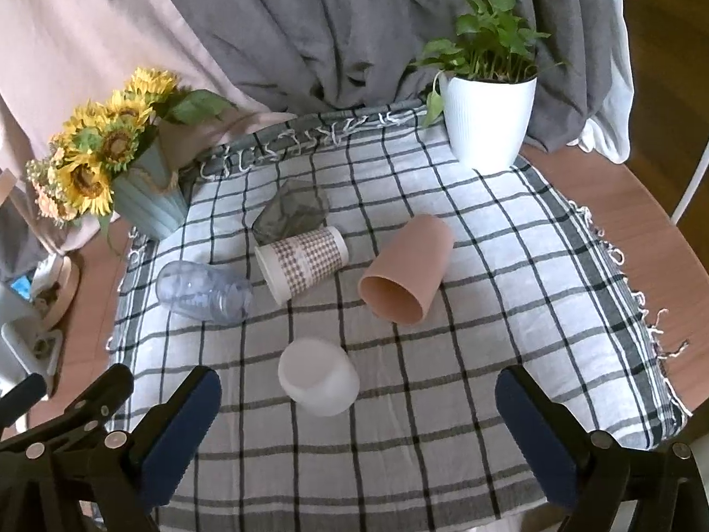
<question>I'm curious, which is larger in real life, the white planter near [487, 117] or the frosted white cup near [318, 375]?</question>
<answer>the white planter</answer>
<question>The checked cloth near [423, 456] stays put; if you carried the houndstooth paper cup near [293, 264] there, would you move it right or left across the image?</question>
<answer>right</answer>
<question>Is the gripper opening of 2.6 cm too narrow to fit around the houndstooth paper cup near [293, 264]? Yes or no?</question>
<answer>yes</answer>
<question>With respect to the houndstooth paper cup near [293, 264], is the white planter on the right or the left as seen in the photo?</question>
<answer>right</answer>
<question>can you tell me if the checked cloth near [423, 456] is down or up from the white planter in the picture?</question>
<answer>down</answer>
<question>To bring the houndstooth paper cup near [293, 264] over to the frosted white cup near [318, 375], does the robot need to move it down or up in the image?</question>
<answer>down</answer>
